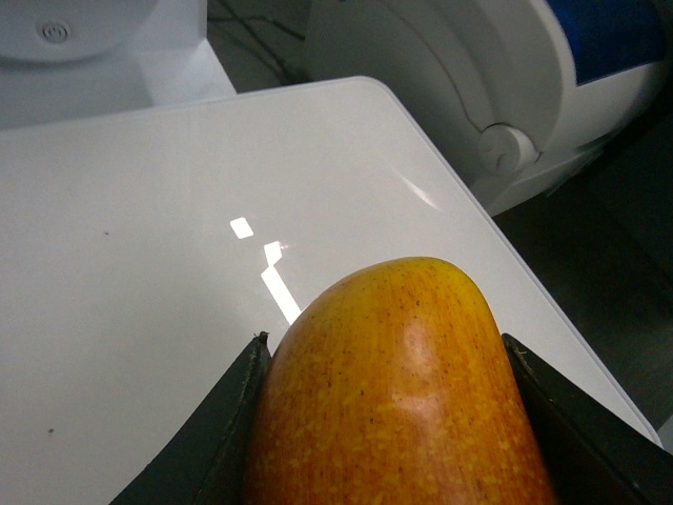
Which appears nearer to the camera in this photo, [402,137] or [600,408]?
[600,408]

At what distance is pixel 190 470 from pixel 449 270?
0.189 feet

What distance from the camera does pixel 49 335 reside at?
17.2 cm

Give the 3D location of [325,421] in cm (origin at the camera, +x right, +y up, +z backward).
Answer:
(-0.4, -2.5, -6.7)

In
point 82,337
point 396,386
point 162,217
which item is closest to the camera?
point 396,386

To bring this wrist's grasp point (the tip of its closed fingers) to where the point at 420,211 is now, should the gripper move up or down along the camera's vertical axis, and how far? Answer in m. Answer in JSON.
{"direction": "up", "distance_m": 0.053}

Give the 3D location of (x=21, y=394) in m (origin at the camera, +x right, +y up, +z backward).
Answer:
(-0.123, -0.050, -0.160)

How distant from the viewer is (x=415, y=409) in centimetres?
6.6

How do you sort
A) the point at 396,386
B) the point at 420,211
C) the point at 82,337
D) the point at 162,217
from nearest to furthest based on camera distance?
the point at 396,386
the point at 82,337
the point at 162,217
the point at 420,211

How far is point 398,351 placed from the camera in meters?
0.071

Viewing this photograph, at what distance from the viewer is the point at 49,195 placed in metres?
0.196

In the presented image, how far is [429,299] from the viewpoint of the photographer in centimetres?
7.9

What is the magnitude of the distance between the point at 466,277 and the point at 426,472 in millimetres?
40

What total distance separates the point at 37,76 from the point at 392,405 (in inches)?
11.04

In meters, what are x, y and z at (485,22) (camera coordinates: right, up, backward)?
(0.077, 0.135, -0.237)

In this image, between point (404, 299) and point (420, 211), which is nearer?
point (404, 299)

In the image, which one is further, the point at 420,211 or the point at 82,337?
the point at 420,211

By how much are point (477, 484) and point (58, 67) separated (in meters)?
0.298

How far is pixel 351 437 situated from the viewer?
0.065 m

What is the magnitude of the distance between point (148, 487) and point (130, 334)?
0.136 metres

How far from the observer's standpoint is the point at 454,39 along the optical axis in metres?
0.256

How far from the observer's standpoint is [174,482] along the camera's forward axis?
61mm

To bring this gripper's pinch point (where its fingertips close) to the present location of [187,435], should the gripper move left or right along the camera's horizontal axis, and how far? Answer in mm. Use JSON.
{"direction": "left", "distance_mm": 35}

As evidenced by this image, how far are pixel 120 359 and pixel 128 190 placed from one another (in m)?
0.085

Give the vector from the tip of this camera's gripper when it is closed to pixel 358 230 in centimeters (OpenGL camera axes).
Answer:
(-0.3, 4.0, -13.7)

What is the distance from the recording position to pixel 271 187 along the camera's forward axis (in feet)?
0.775

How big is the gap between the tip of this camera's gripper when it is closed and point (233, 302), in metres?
0.116
